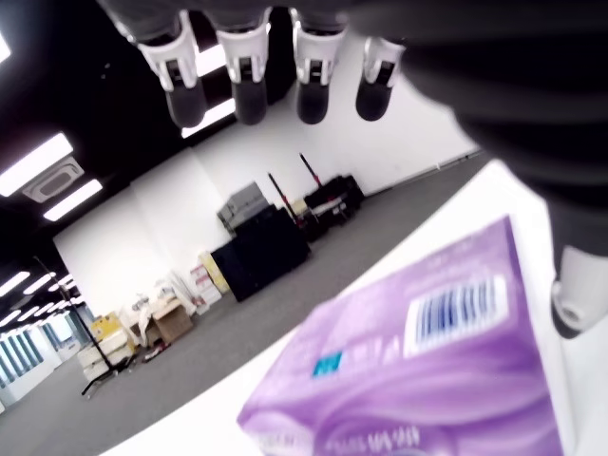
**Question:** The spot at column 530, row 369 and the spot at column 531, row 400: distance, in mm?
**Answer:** 14 millimeters

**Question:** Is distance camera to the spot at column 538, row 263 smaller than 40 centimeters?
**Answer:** yes

